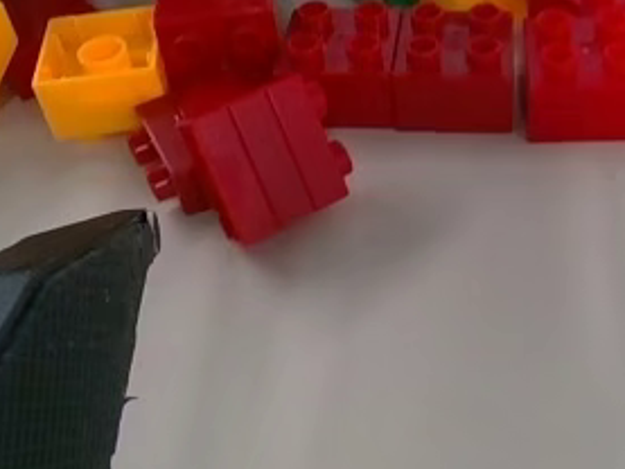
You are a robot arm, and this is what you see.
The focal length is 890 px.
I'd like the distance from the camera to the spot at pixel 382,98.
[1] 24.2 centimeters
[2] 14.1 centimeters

[1] 24.2 centimeters

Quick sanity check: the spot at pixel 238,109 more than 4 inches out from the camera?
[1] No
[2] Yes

[2] Yes

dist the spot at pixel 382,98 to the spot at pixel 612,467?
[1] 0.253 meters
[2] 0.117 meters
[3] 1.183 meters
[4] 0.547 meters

[2] 0.117 meters

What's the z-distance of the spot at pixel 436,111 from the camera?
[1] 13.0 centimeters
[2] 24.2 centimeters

[2] 24.2 centimeters

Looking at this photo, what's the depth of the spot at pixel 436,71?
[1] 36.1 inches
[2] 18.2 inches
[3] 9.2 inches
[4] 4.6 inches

[3] 9.2 inches

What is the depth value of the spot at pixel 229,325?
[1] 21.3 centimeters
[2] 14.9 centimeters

[1] 21.3 centimeters

